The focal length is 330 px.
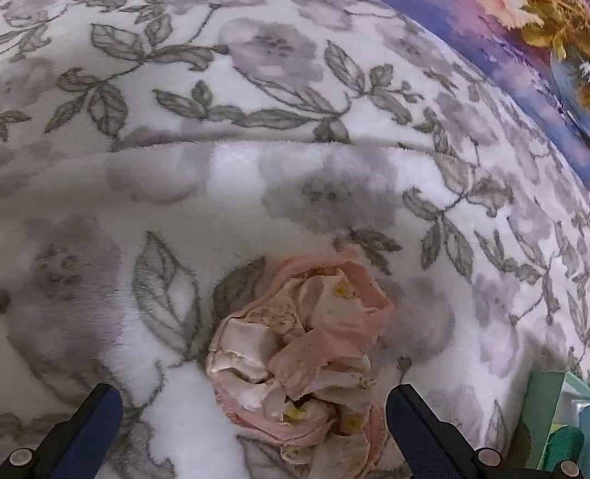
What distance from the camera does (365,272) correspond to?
0.435ft

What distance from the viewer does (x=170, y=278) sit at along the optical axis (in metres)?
0.126

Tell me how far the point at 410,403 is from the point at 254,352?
0.056 metres

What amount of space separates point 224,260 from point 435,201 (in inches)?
4.97

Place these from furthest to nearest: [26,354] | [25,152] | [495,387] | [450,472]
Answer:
[495,387] → [25,152] → [26,354] → [450,472]

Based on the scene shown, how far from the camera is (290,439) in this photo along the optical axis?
10.1cm

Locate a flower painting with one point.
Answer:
[579, 57]

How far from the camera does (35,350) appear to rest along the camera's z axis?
9.8 centimetres

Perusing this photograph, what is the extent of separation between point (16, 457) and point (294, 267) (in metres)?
0.114

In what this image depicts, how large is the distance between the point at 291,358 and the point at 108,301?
0.075 metres

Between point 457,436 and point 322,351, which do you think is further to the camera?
point 322,351

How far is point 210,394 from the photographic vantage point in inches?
4.61

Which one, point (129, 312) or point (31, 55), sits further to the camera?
point (31, 55)

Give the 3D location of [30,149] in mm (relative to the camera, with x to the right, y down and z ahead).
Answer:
(-125, -51, 121)

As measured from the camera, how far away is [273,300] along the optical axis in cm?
11.8

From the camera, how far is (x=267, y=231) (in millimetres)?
145

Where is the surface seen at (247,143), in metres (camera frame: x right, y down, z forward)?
(-0.019, -0.042, 0.138)

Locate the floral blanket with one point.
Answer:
[200,85]

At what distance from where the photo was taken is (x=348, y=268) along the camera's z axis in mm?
136
